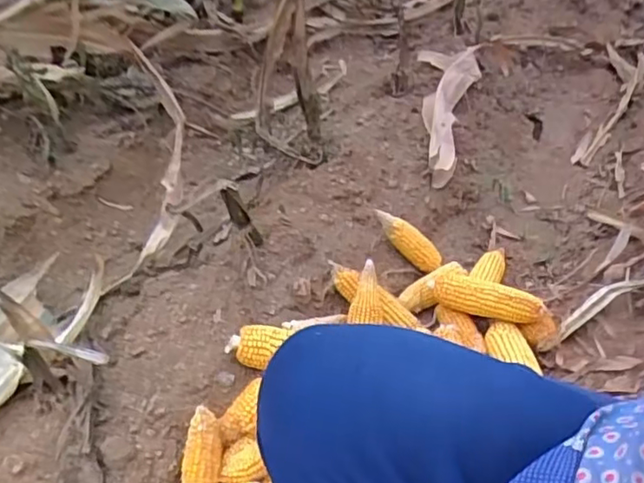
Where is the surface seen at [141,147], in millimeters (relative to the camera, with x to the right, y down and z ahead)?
(-374, -190, 1399)

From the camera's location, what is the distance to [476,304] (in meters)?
0.92

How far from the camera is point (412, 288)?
0.99 m

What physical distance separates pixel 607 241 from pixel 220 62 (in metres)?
1.03

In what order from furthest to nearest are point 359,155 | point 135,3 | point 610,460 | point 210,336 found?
point 135,3 > point 359,155 > point 210,336 > point 610,460

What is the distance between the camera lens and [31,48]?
4.572ft

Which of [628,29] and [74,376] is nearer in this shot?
[74,376]

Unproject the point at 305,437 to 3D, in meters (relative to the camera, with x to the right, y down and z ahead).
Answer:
(-0.009, 0.116, 0.352)

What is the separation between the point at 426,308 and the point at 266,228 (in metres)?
0.31

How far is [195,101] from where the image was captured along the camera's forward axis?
1485mm

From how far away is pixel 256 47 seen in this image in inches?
65.08

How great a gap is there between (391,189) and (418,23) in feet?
2.88

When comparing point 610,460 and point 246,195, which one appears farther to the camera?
point 246,195

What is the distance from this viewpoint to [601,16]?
5.695ft

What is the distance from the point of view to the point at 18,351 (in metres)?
0.80

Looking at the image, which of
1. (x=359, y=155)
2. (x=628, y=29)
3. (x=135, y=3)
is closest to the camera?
(x=359, y=155)

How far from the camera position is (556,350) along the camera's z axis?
0.88 meters

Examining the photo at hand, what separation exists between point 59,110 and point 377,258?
72.6cm

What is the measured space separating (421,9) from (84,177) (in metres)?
1.15

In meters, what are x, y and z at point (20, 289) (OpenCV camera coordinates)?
(-0.479, 0.084, 1.064)

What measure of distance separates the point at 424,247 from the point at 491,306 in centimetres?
18.9

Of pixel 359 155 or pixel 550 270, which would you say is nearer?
pixel 550 270

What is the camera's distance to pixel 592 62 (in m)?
1.60
